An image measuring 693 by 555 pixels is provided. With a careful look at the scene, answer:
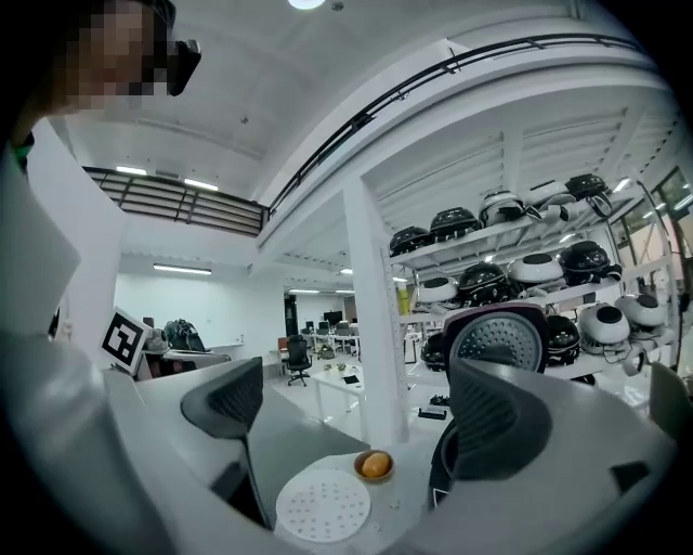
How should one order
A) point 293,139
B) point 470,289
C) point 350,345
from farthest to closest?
1. point 350,345
2. point 293,139
3. point 470,289

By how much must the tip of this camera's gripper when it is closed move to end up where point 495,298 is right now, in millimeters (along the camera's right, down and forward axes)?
(801, 27, 616)

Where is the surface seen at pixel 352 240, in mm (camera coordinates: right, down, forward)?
(16, -354, 1295)

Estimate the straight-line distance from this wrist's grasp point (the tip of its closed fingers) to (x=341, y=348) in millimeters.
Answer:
6955

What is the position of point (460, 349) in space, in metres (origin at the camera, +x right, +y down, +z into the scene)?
(0.277, 0.165, 0.350)

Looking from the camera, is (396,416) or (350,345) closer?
(396,416)

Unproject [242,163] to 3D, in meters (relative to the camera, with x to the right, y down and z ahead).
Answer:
(-3.160, -3.521, 3.609)

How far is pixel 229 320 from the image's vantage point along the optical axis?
3329 mm

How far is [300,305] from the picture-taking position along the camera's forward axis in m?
6.453

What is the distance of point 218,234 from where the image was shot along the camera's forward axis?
2.473 meters

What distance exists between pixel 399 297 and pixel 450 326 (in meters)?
0.816

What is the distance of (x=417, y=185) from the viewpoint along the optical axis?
1.768m

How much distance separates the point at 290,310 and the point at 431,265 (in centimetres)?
588.0

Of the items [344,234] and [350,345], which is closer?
[344,234]

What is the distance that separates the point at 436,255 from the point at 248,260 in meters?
3.522

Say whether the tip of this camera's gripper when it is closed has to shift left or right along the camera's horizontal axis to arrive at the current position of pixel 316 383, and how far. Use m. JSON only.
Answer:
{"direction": "left", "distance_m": 0.432}

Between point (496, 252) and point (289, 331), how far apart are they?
6452 millimetres

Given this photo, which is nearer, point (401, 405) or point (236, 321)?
point (401, 405)

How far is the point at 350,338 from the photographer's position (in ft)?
17.137

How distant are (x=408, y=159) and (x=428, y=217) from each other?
62.86 inches

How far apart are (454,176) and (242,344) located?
505.5 centimetres

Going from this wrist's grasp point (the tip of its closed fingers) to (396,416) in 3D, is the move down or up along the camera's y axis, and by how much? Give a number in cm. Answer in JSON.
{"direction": "down", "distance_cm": 91.6}

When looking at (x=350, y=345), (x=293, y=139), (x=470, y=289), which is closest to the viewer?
(x=470, y=289)

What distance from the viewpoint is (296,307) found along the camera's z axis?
629.4 cm

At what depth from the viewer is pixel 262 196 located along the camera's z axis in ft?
14.213

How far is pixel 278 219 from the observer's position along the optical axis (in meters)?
2.226

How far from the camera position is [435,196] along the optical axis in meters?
1.974
